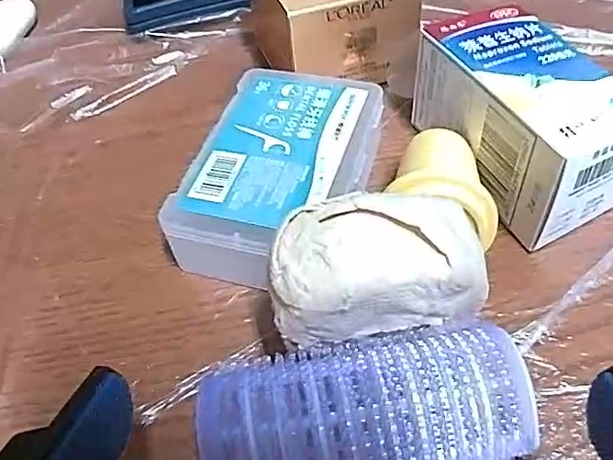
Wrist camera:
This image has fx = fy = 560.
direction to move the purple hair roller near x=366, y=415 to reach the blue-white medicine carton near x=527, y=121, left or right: right
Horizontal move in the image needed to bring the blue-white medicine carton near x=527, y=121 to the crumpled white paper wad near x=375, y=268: left.
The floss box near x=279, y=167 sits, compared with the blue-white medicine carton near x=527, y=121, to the left in the photo.
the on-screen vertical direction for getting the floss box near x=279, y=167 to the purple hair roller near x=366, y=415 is down
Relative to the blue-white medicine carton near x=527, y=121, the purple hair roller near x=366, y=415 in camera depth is closer.
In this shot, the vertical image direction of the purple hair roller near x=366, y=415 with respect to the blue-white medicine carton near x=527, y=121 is down.
